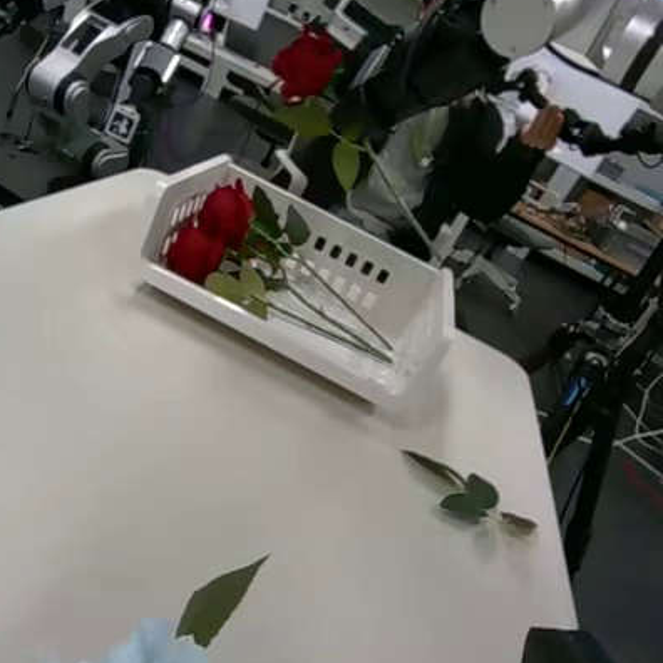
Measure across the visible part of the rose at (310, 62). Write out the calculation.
Real size ≈ 7.8 cm
Edge pixels: (281, 91), (334, 39)
Size in pixels = √((334 − 281)² + (91 − 39)²) = 74 px
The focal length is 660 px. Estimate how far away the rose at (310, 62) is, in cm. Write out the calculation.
Distance = focal length × real size ÷ size in pixels = 660 × 7.8 ÷ 74 = 69.6 cm
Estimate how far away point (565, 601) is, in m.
0.595
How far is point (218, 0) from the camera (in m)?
2.869
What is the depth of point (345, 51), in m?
0.721
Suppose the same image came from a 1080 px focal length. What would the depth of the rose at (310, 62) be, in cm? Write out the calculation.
Distance = focal length × real size ÷ size in pixels = 1080 × 7.8 ÷ 74 = 113.8 cm
